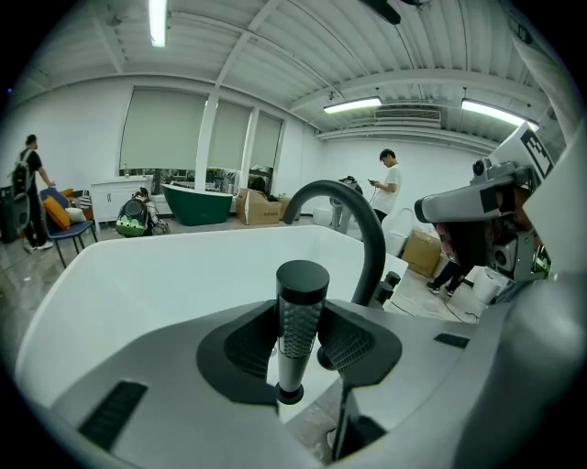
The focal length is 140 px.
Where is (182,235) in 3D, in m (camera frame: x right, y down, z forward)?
(-0.526, 0.010, 0.541)

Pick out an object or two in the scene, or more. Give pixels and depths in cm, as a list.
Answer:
- faucet (371, 240): 13.7 cm

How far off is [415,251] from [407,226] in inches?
27.88

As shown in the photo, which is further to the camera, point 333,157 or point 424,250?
point 333,157

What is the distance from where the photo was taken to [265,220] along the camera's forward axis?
2.732 meters

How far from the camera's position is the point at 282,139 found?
2996 mm

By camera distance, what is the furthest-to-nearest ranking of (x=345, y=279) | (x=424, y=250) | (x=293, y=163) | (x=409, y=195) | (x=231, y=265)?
(x=293, y=163), (x=409, y=195), (x=424, y=250), (x=345, y=279), (x=231, y=265)

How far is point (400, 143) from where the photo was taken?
229.8 cm

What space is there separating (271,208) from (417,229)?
2.692 metres

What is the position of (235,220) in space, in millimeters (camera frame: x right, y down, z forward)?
(-1217, -275, 2687)

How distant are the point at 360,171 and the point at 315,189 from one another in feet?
11.949

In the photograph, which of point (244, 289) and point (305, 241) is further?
point (305, 241)

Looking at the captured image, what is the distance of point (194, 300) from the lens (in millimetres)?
587

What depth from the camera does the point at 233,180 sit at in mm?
2891

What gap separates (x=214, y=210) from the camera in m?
2.150

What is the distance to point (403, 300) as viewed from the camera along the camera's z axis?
44.10 inches

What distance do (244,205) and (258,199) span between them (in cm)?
27.8

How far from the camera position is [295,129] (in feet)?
10.094
